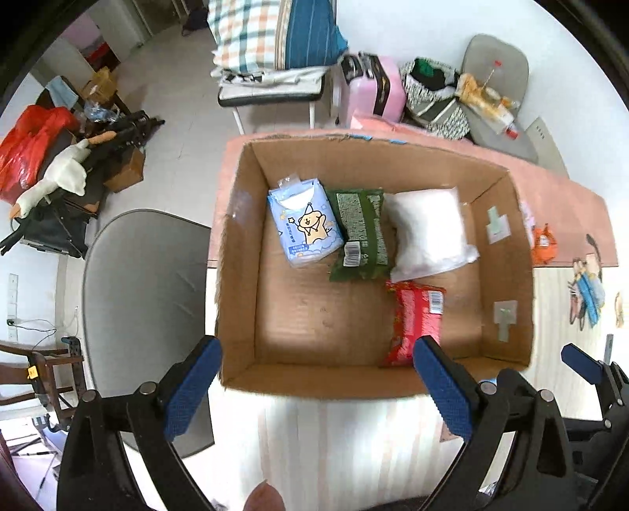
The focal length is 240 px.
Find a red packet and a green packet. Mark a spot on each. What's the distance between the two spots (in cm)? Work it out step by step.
Red packet: at (415, 320), depth ≈ 26.4 cm
Green packet: at (360, 236), depth ≈ 27.7 cm
Difference across the image ≈ 12.0 cm
Depth difference = 27.7 − 26.4 = 1.3 cm
Distance = √(difference across the image² + depth difference²) = √(12.0² + 1.3²) = 12.1 cm
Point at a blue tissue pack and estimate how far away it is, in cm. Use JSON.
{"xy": [305, 226], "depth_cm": 29.3}
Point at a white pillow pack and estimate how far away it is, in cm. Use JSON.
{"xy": [429, 230], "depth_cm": 26.8}
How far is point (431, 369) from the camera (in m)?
0.089
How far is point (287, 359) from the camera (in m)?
0.292
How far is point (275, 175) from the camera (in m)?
0.303
